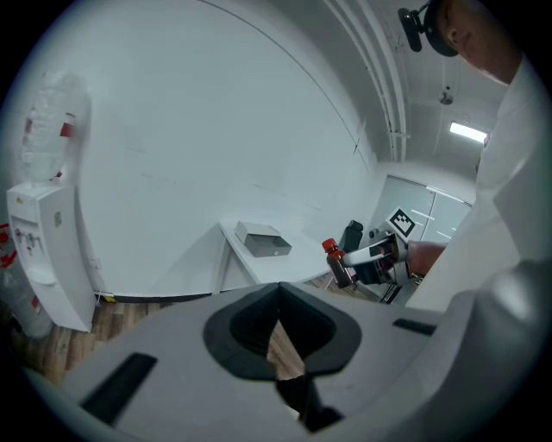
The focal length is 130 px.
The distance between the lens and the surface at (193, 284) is 80.7 centimeters.
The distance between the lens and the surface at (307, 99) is 76.8 centimeters.
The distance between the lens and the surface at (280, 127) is 76.5 centimeters.
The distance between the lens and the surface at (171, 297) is 71.1 centimeters.
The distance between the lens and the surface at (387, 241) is 21.8 centimeters.
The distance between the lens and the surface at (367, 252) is 21.2 centimeters.
